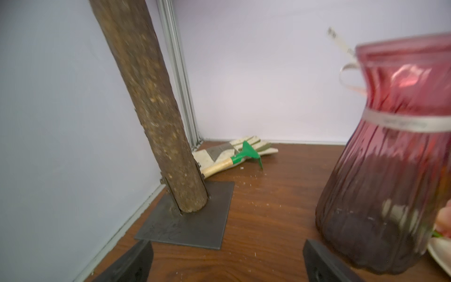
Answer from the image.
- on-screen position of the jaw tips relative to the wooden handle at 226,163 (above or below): below
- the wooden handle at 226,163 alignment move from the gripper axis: right: 1 millimetre; down: 100 millimetres
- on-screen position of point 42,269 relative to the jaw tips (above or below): below
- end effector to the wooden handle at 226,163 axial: 257 millimetres
